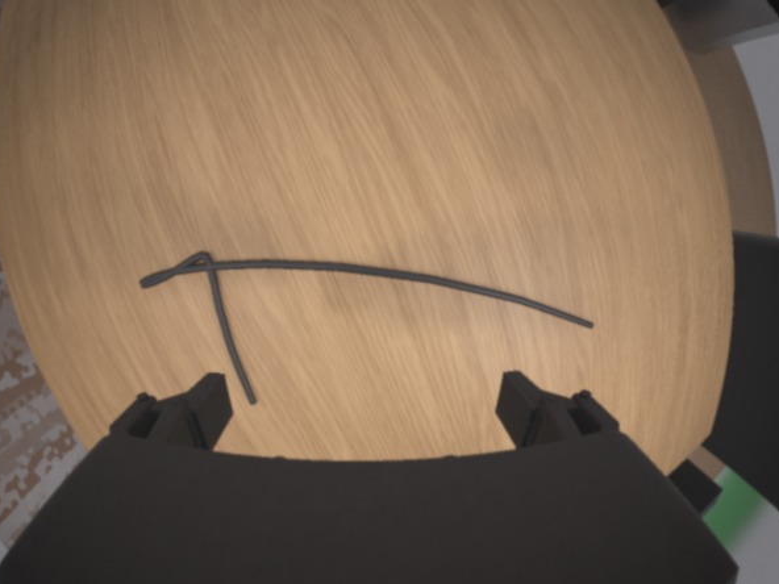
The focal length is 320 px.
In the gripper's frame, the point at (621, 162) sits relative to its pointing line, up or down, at 13.9 centimetres up.
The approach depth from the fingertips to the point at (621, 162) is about 13.4 centimetres.
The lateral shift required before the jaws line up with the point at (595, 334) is 21.9 centimetres right.
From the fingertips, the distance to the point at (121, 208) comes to 24.7 centimetres.
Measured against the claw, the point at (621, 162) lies right.
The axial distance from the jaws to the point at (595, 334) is 12.4 centimetres.
